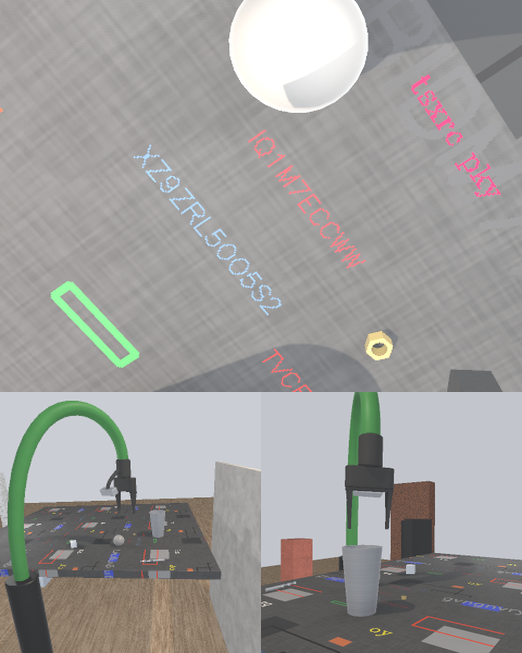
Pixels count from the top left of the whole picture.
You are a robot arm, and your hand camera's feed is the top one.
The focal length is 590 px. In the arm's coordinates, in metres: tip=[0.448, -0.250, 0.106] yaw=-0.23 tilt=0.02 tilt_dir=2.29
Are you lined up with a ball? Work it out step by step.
Ball: pixel (298, 42)
Spot straight below the gripper: (256, 138)
Gap right in the picture ≈ 0.013 m
Gap up in the picture ≈ 0.041 m
Picture right, in the arm's axes = (cos(yaw), sin(yaw)) = (cos(-0.23), sin(-0.23)) = (0.974, -0.228)
Picture up, in the arm's axes = (-sin(yaw), cos(yaw)) = (0.228, 0.974)
Move = gap right × picture right + gap up × picture up = 0.013 × (0.974, -0.228) + 0.041 × (0.228, 0.974) = (0.022, 0.037) m
Goal = tip + move = (0.448, -0.250) + (0.022, 0.037) = (0.470, -0.213) m
Distance to move = √(0.022² + 0.037²) = 0.043 m
Lined up (within 0.02 m)? 0.043 ≥ 0.02, so no
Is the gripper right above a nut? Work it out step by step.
Nut: pixel (378, 351)
Spot straight below the gripper: (256, 138)
Gap right in the picture ≈ 0.052 m
Gap up in the picture ≈ -0.089 m
Picture right, in the arm's axes = (cos(yaw), sin(yaw)) = (cos(-0.23), sin(-0.23)) = (0.974, -0.228)
Picture up, in the arm's axes = (-sin(yaw), cos(yaw)) = (0.228, 0.974)
Move = gap right × picture right + gap up × picture up = 0.052 × (0.974, -0.228) + (-0.089) × (0.228, 0.974) = (0.030, -0.099) m
Goal = tip + move = (0.448, -0.250) + (0.030, -0.099) = (0.478, -0.349) m
Distance to move = √(0.030² + (-0.099)²) = 0.103 m
Lined up (within 0.02 m)? 0.103 ≥ 0.02, so no
